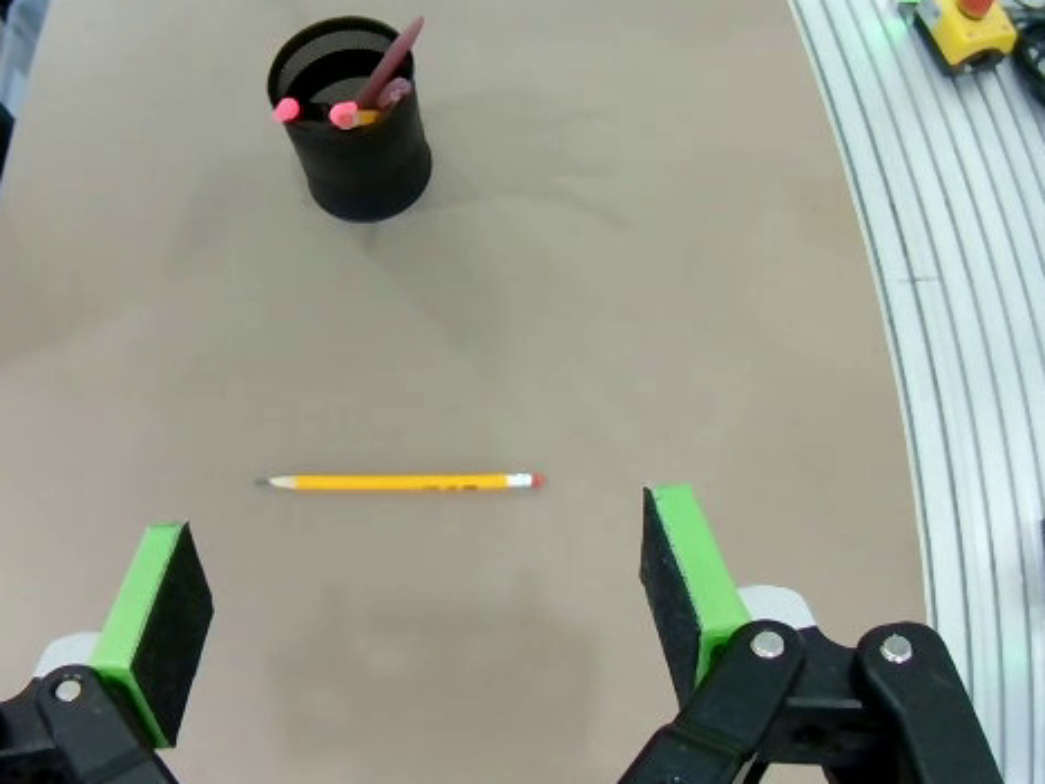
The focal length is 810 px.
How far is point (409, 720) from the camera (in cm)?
39.8
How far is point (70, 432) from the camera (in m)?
0.482
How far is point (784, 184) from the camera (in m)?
0.484
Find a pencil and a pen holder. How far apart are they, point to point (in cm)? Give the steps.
Pencil: pixel (295, 483), depth ≈ 45.1 cm
Pen holder: pixel (369, 173), depth ≈ 46.0 cm
Gap across the image ≈ 18.2 cm
Depth gap = 46.0 − 45.1 = 0.9 cm
Total distance = √(gap across the image² + depth gap²) = √(18.2² + 0.9²) = 18.2 cm
